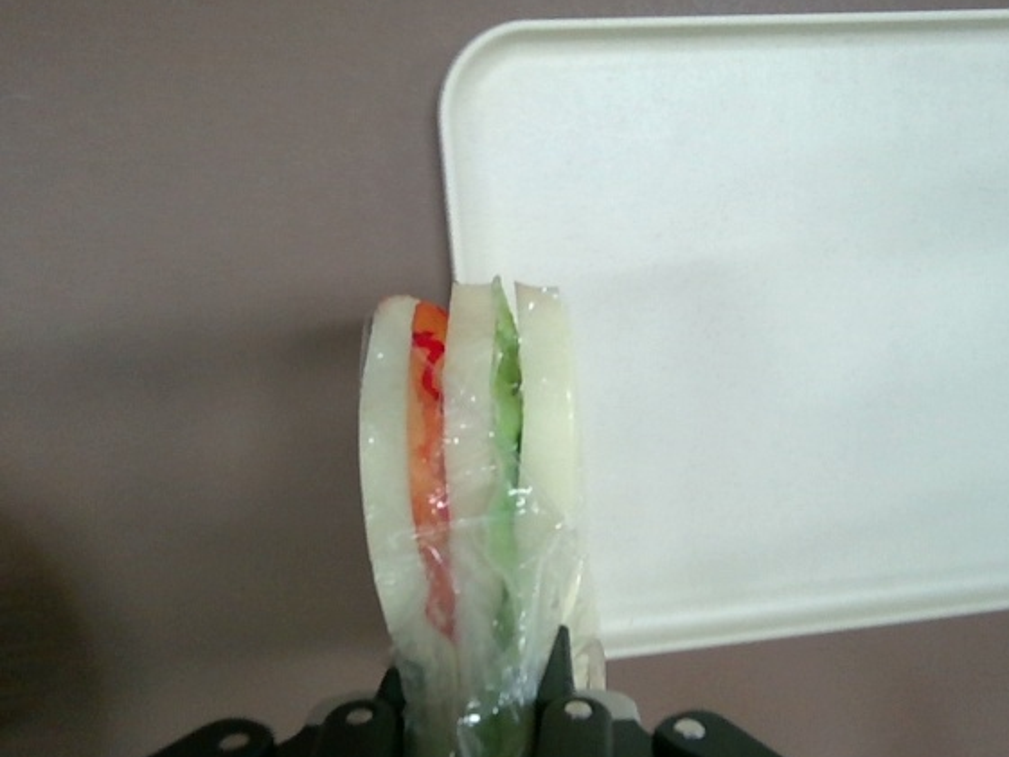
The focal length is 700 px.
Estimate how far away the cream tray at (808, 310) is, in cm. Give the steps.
True size ≈ 27.5 cm
Edges: (793, 16), (808, 633)
Apparent size = √((808 - 793)² + (633 - 16)²) = 617 px
Distance = focal length × true size / apparent size = 700 × 27.5 / 617 = 31.2 cm
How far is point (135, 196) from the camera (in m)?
0.261
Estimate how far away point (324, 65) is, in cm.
25.8
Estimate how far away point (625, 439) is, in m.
0.307
